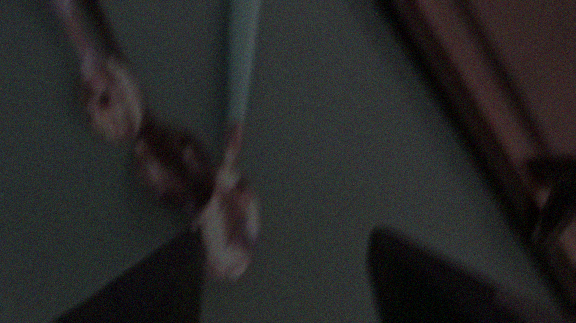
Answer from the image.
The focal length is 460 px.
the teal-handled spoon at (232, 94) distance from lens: 270 millimetres
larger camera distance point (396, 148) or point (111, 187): Point (396, 148)
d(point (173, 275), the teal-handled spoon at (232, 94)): 202 millimetres
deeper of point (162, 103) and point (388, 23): Point (388, 23)
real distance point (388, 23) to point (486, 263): 184 millimetres
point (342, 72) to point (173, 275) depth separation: 228 millimetres
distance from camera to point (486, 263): 335 millimetres
